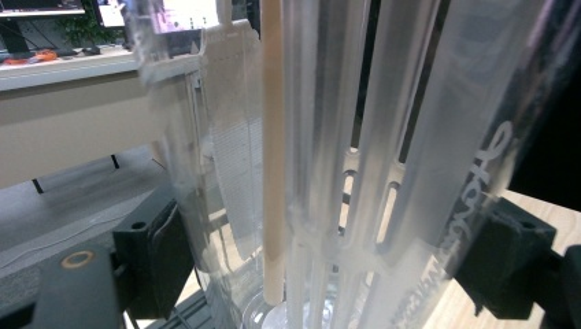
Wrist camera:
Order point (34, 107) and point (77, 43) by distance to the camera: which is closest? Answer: point (34, 107)
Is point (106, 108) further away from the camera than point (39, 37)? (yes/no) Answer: No.
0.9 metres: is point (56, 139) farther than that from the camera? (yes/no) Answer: Yes.
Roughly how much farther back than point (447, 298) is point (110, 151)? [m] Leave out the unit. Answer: 1.14
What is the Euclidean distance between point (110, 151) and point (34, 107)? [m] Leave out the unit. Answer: 0.34
